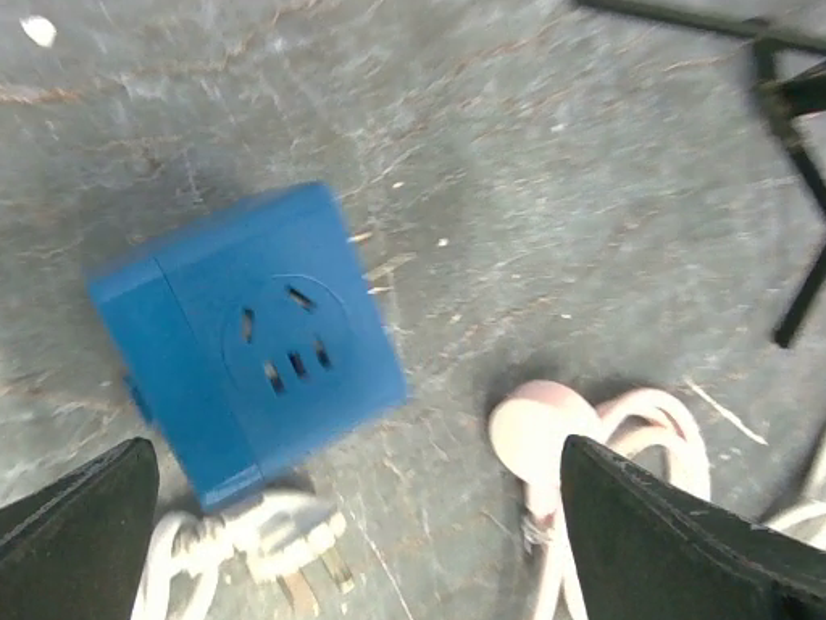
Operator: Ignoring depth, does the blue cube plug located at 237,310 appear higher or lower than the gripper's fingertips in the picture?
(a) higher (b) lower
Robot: (a)
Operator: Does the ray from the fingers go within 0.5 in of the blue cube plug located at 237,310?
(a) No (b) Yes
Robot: (a)
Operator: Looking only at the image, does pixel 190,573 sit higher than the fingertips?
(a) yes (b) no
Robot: (b)
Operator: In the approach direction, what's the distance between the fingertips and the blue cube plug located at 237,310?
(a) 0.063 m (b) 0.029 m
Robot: (b)
